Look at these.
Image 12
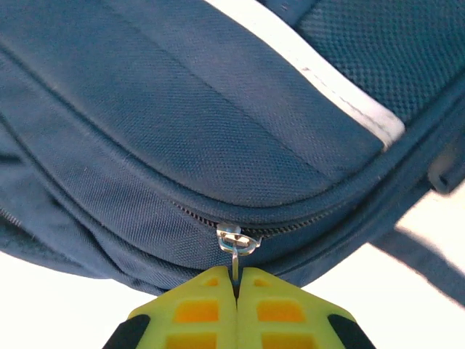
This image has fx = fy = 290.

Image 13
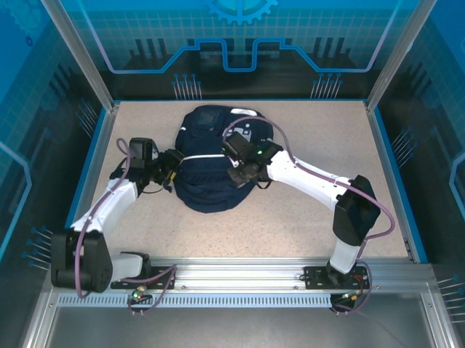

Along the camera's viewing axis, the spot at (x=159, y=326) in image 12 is six centimetres out.
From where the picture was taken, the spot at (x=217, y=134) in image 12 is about ten centimetres away.
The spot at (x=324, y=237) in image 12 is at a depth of eleven centimetres.
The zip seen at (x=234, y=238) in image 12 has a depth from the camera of nine centimetres.
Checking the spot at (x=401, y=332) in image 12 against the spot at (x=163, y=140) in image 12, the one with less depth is the spot at (x=163, y=140) in image 12.
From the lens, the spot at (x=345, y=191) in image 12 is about nine centimetres away.
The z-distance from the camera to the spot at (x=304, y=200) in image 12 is nine centimetres.
